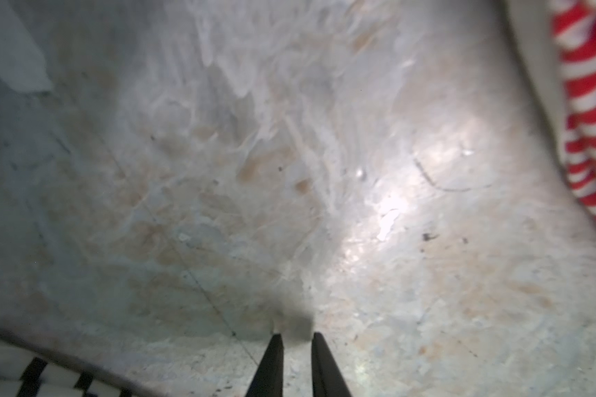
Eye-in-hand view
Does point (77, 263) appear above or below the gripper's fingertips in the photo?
Above.
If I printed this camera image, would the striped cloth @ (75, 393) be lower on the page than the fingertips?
Yes.
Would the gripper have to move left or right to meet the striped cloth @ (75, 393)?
Left.
